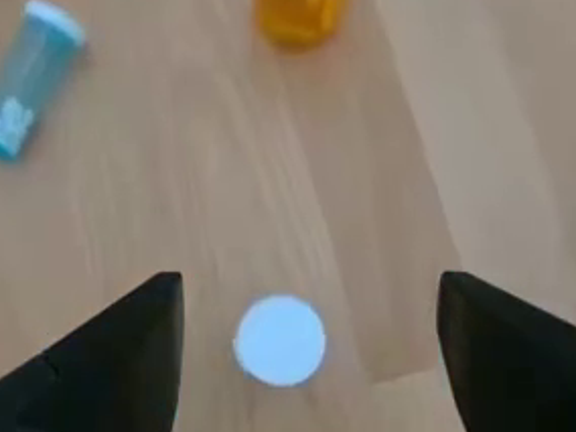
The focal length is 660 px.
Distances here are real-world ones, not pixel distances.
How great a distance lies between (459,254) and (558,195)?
0.049m

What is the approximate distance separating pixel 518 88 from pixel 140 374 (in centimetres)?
24.6

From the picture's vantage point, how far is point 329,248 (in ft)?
0.864

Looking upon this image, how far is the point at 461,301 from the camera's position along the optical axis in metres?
0.098

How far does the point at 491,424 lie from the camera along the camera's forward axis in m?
0.090

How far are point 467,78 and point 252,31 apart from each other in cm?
9.4

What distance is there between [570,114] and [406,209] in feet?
0.272

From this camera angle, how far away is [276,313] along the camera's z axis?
0.200 m

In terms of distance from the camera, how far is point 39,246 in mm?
255

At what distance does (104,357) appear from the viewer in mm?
73

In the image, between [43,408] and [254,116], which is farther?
[254,116]

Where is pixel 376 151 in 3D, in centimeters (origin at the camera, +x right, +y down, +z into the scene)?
(3.6, -2.7, 27.2)

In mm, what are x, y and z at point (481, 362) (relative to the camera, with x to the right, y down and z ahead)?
(26, 20, 92)

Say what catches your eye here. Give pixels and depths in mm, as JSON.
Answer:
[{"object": "small white-capped bottle", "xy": [280, 337], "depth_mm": 198}]

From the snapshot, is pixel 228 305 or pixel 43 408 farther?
pixel 228 305

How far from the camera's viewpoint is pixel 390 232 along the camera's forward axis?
0.873 ft

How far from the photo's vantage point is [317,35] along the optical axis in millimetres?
273

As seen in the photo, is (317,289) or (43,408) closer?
(43,408)
